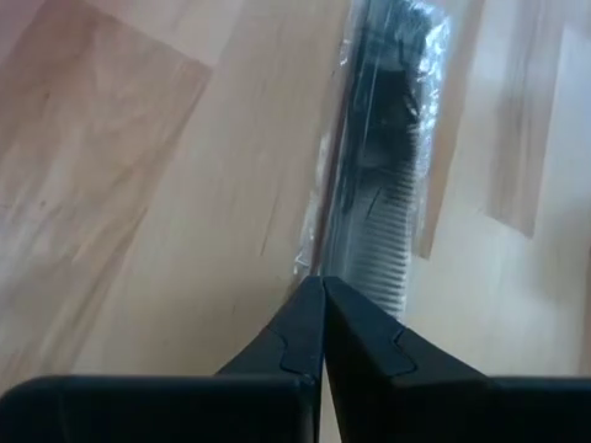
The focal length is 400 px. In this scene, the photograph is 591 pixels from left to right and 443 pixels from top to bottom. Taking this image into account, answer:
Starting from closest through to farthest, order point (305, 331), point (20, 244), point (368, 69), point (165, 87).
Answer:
point (305, 331), point (20, 244), point (165, 87), point (368, 69)

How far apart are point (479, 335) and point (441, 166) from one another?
0.199ft

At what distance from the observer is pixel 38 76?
0.331 ft

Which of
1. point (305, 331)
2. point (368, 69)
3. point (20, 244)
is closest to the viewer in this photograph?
point (305, 331)

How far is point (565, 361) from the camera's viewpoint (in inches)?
5.93

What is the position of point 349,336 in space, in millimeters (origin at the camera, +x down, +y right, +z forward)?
(22, 10, 76)

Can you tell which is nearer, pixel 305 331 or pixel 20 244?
pixel 305 331

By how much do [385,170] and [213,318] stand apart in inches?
2.87

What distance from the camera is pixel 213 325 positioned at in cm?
10.5

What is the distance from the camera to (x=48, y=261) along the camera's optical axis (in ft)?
0.308

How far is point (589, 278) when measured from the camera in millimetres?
163

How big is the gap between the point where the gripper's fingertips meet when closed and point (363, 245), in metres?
0.024

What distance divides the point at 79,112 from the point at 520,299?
0.157 metres

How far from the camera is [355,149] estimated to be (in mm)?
131

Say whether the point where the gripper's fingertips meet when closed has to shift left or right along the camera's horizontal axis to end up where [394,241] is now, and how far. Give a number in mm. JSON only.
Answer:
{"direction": "right", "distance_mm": 23}

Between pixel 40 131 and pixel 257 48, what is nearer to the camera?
pixel 40 131

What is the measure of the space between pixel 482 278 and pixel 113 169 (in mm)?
125

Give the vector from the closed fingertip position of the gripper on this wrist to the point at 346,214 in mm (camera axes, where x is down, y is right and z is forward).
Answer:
(-22, 7, 16)

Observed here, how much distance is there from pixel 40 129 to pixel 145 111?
2.6 centimetres

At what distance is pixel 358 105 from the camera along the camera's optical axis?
0.443 ft

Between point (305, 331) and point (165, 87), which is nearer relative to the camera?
point (305, 331)

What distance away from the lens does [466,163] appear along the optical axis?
0.150 meters

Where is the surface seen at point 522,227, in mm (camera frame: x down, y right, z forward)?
(2, 88, 155)

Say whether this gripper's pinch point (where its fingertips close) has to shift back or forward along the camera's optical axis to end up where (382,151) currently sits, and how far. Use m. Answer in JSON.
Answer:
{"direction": "forward", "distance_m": 0.025}

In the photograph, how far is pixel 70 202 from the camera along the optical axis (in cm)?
9.8

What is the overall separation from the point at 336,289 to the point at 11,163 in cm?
8.4

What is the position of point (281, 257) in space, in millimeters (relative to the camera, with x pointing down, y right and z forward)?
(10, -4, 115)
